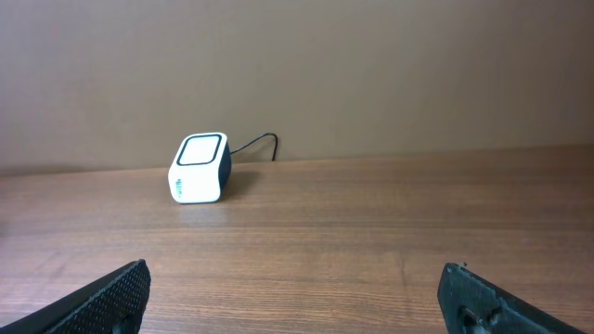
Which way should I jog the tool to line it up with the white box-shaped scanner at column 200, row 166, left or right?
left
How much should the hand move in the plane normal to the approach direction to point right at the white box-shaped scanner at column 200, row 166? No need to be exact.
left: 6 inches / down: 5 inches
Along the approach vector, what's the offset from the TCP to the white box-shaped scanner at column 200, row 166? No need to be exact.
roughly 15 inches
